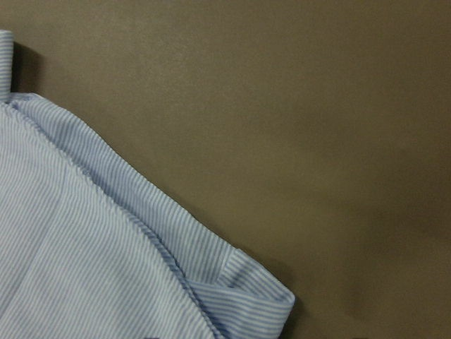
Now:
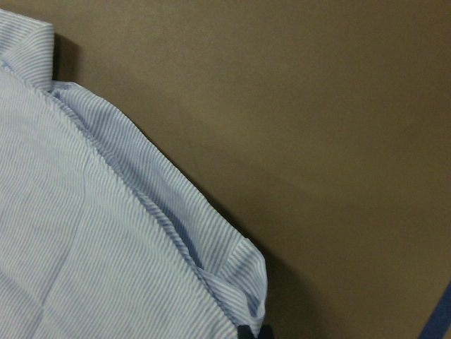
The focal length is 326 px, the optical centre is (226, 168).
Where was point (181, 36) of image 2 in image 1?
[153, 51]
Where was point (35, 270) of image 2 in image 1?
out of view
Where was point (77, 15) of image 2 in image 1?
[44, 28]
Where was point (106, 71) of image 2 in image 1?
[71, 88]
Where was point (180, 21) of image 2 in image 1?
[152, 36]
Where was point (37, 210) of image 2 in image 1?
out of view
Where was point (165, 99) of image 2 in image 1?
[134, 118]
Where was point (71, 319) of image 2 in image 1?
out of view
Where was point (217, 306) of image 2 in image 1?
out of view
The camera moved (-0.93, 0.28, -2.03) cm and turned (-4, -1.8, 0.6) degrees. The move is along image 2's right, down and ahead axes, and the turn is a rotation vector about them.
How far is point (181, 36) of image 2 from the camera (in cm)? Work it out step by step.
In image 1: (153, 51)
Lens distortion: small
Corrected for the turn = (153, 51) rotated by (4, 1.8, -0.6) degrees = (160, 26)
Disparity in x = 160 - 181 = -21 px
Pixels from centre = 160 - 226 = -66 px
Depth = (focal length * move right - pixels from centre * move ahead) / disparity = (326 * (-0.93) - (-66) * (-2.03)) / (-21) = (-303.18 - 133.98) / (-21) = -437.16 / (-21) = 20.8 cm
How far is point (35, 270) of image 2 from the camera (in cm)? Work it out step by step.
In image 1: out of view, so can't triangulate
Depth ~ 22.2 cm
